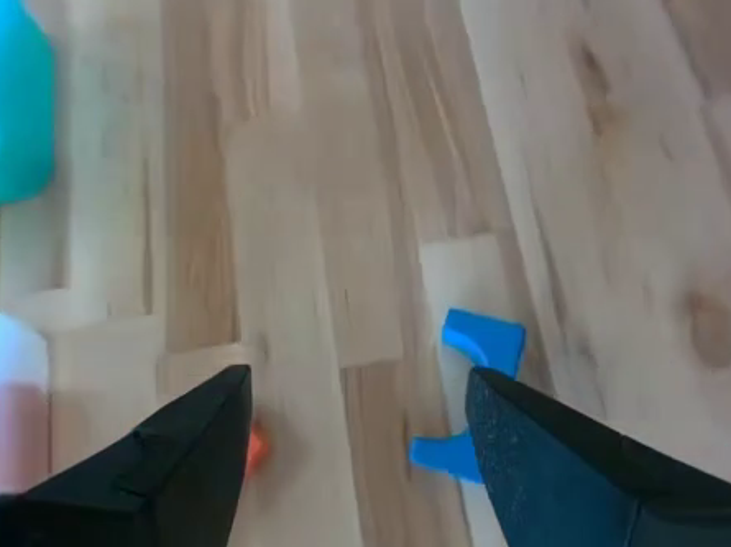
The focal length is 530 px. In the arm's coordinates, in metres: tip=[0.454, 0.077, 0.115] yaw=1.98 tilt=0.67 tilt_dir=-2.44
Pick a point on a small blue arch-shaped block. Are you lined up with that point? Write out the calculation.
Small blue arch-shaped block: at (487, 337)
Spot straight below the gripper: (412, 426)
Gap right in the image ≈ 0.031 m
Gap up in the image ≈ 0.031 m
Image right, in the arm's axes = (cos(yaw), sin(yaw)) = (cos(1.98), sin(1.98)) = (-0.398, 0.917)
Image up, in the arm's axes = (-sin(yaw), cos(yaw)) = (-0.917, -0.398)
Move = gap right * image right + gap up * image up = 0.031 * (-0.398, 0.917) + 0.031 * (-0.917, -0.398) = (-0.041, 0.016) m
New position = tip + move = (0.454, 0.077) + (-0.041, 0.016) = (0.413, 0.093) m
Length of the move = sqrt((-0.041)^2 + 0.016^2) = 0.044 m
Lined up (within 0.02 m)? 0.044 >= 0.02, so no
